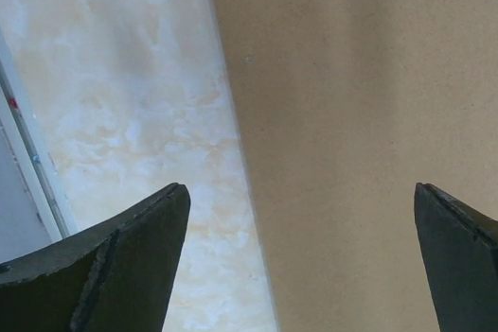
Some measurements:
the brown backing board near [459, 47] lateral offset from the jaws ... right 83mm
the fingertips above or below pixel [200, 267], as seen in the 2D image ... above
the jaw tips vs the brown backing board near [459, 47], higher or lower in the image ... lower
